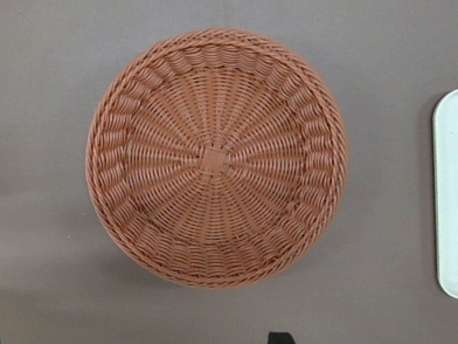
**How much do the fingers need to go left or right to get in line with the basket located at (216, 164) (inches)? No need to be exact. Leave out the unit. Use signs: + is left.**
-3

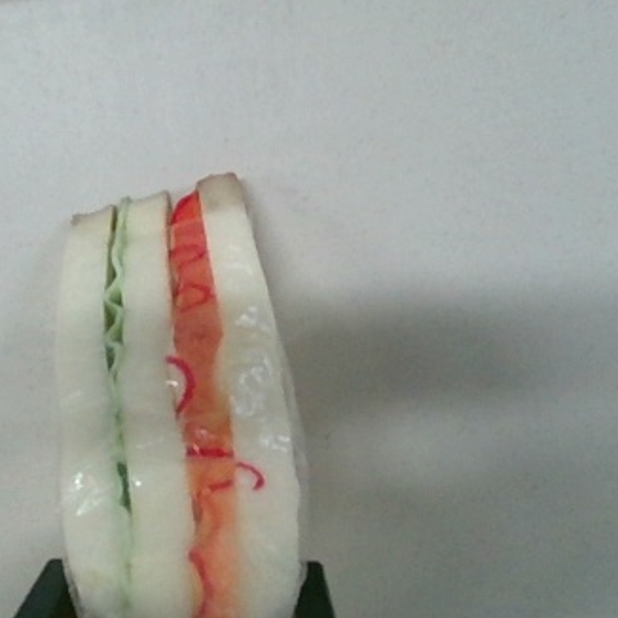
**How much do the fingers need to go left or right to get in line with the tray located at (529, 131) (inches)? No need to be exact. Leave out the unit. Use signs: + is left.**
-4

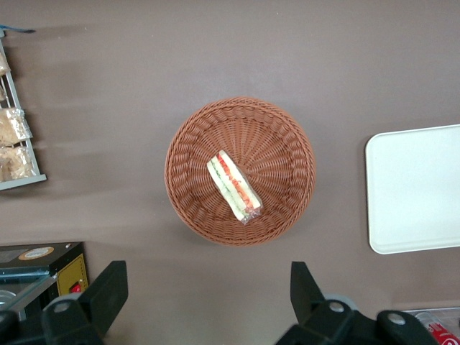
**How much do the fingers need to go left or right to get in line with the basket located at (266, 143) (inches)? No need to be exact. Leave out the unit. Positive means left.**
-3

